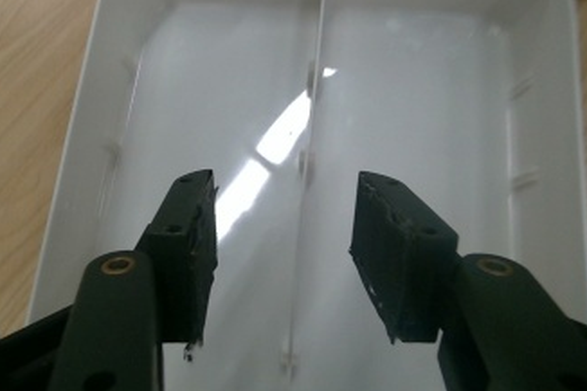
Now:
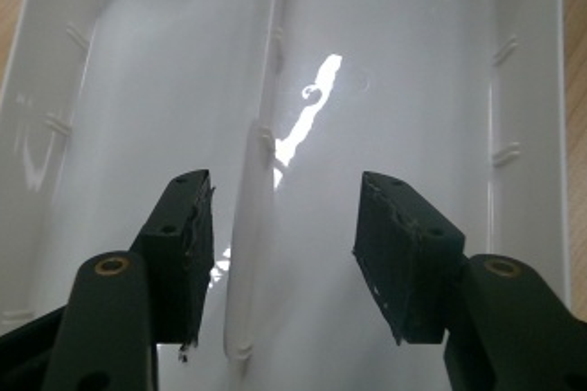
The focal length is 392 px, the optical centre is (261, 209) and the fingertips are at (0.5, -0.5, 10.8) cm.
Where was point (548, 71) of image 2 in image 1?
[562, 106]
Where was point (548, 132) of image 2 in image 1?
[564, 160]
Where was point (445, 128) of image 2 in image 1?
[468, 153]
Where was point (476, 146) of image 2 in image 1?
[497, 170]
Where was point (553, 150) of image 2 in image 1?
[570, 176]
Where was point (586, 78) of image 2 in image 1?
out of view
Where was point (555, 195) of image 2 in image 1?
[573, 216]
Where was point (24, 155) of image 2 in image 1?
[83, 174]
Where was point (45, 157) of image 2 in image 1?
[99, 175]
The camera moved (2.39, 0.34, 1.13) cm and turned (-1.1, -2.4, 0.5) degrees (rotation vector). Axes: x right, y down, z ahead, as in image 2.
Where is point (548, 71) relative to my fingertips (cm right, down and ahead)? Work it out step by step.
Match in image 1: (562, 106)
Lens distortion: small
Without the rotation = (562, 106) rotated by (1.1, 2.4, -0.5) degrees = (590, 91)
Parallax in x = 590 - 548 = 42 px
Pixels from centre = 590 - 261 = 329 px
Depth = (focal length * move right - pixels from centre * move ahead) / parallax = (392 * 2.39 - 329 * 1.13) / 42 = (936.88 - 371.77) / 42 = 565.11 / 42 = 13.5 cm
Right of the camera = (x - centre x) * depth / focal length = (548 - 261) * 13.5 / 392 = 9.9 cm
Down from the camera = (y - centre y) * depth / focal length = (71 - 209) * 13.5 / 392 = -4.8 cm
From the fingertips = (right, down, depth) - fingertips = (9.9, -4.8, 13.5) - (0.5, -0.5, 10.8) = (9.4, -4.3, 2.7) cm
Between the fingers? no
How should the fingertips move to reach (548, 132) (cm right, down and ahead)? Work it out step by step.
Match in image 1: (564, 160)
Lens distortion: small
Without the rotation = (564, 160) rotated by (1.1, 2.4, -0.5) degrees = (592, 148)
Parallax in x = 592 - 548 = 44 px
Pixels from centre = 592 - 261 = 331 px
Depth = (focal length * move right - pixels from centre * move ahead) / parallax = (392 * 2.39 - 331 * 1.13) / 44 = (936.88 - 374.03) / 44 = 562.85 / 44 = 12.8 cm
Right of the camera = (x - centre x) * depth / focal length = (548 - 261) * 12.8 / 392 = 9.4 cm
Down from the camera = (y - centre y) * depth / focal length = (132 - 209) * 12.8 / 392 = -2.5 cm
From the fingertips = (right, down, depth) - fingertips = (9.4, -2.5, 12.8) - (0.5, -0.5, 10.8) = (8.9, -2.0, 2.0) cm
Between the fingers? no
